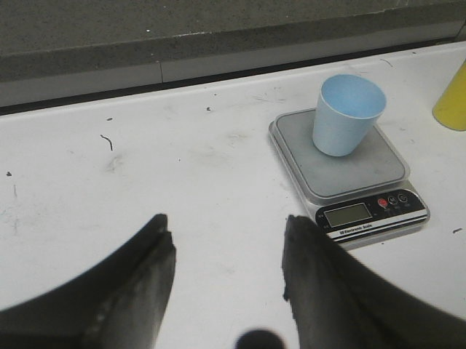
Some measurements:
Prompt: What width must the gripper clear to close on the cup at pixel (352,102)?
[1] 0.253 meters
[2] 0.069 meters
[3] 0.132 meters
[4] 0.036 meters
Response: 2

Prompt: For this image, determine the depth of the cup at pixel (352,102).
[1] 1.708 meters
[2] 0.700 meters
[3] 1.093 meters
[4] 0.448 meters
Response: 4

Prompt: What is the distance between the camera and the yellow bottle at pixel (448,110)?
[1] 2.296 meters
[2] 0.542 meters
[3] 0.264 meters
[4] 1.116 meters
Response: 2

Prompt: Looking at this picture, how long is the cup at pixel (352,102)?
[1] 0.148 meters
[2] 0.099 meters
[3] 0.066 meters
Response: 2

